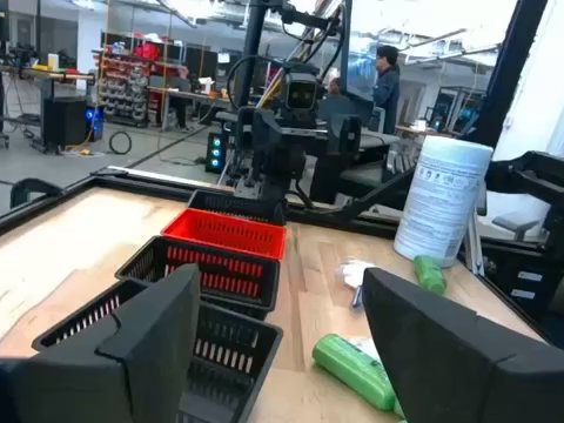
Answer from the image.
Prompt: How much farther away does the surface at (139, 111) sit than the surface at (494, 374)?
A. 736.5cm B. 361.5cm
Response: B

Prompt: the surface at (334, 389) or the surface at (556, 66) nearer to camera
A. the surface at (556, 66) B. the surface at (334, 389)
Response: B

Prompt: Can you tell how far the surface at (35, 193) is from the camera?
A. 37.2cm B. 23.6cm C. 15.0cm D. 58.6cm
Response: D

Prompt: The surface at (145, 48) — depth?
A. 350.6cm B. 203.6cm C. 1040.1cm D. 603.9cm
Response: A

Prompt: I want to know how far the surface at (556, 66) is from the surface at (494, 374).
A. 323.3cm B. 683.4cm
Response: A

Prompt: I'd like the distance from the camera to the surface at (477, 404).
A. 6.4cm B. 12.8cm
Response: A

